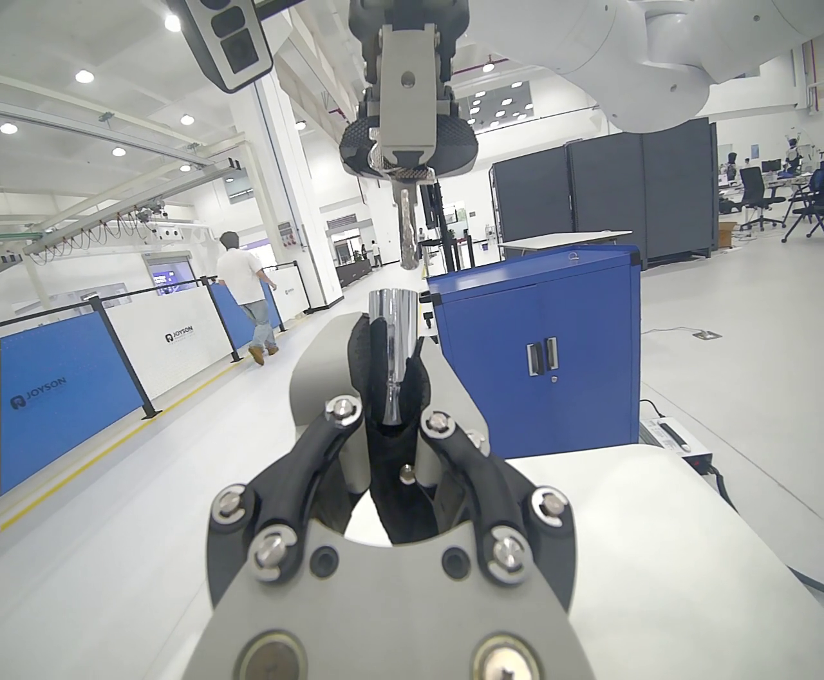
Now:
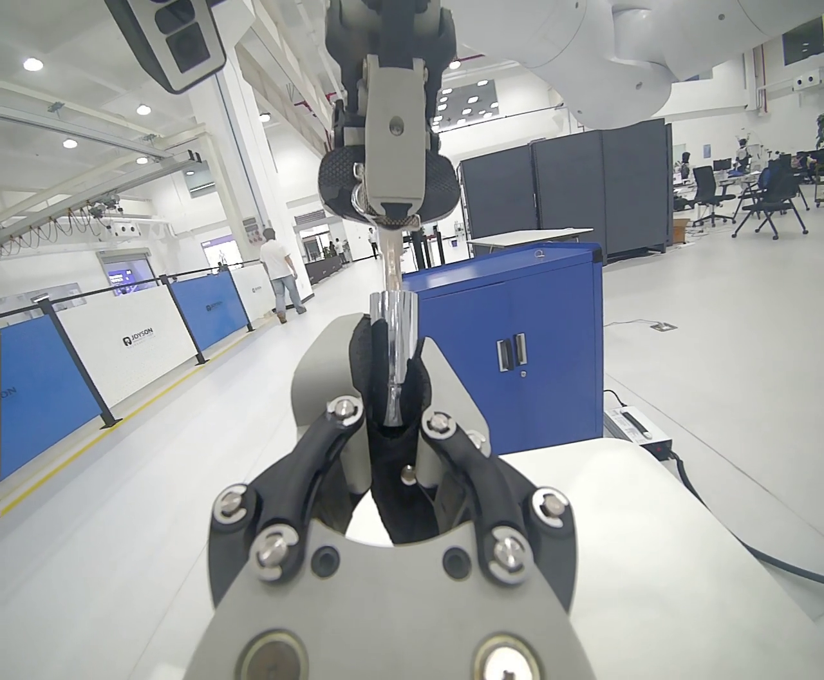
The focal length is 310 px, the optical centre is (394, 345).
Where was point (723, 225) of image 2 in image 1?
[772, 229]
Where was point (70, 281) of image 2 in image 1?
[117, 281]
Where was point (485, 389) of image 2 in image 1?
[513, 394]
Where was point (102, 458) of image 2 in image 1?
[141, 447]
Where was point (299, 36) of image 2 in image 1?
[334, 45]
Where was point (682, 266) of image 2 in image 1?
[728, 271]
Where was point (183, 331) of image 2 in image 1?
[220, 329]
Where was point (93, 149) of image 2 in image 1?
[140, 156]
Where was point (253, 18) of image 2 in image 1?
[290, 29]
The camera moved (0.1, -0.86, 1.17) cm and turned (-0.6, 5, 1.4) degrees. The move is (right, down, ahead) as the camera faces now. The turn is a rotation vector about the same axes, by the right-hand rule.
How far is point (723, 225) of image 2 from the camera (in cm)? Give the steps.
In image 1: (772, 229)
Lens distortion: too large to triangulate
Estimated depth ≈ 428.4 cm
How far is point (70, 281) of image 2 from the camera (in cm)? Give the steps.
In image 1: (117, 281)
Lens distortion: too large to triangulate
Estimated depth ≈ 443.2 cm
